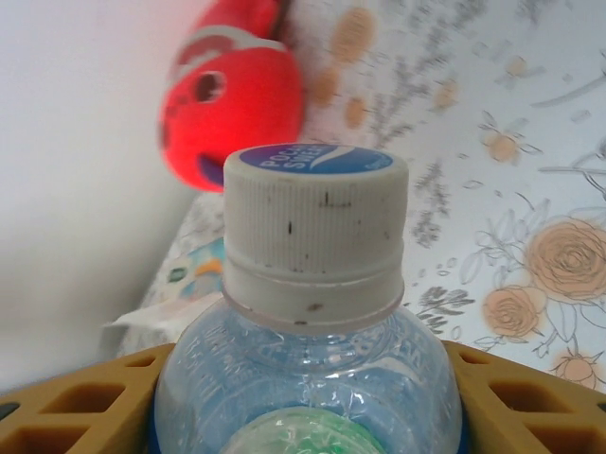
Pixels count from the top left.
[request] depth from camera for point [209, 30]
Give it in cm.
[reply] It's 27.8 cm away.
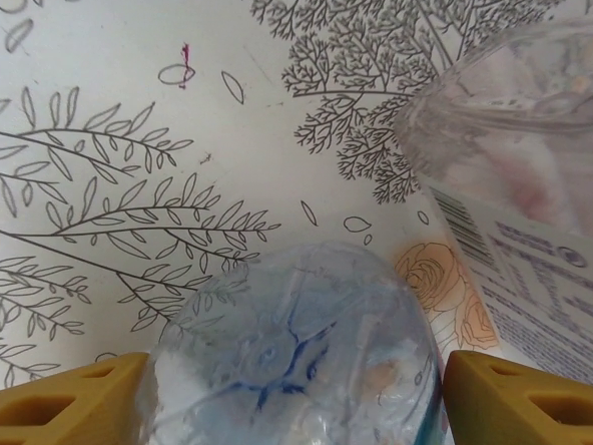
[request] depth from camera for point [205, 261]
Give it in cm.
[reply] It's 10.0 cm away.
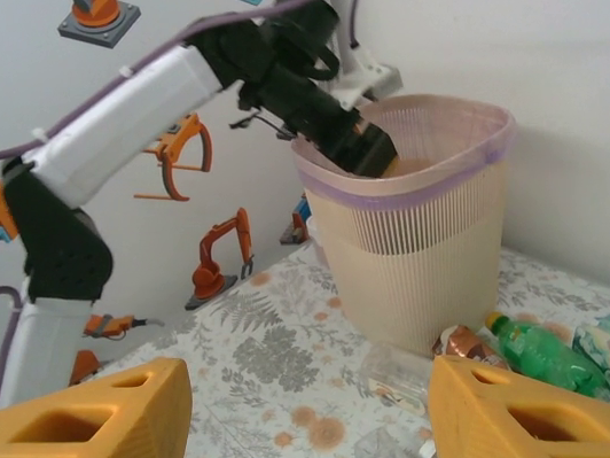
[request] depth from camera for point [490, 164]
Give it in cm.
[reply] It's 50.1 cm away.
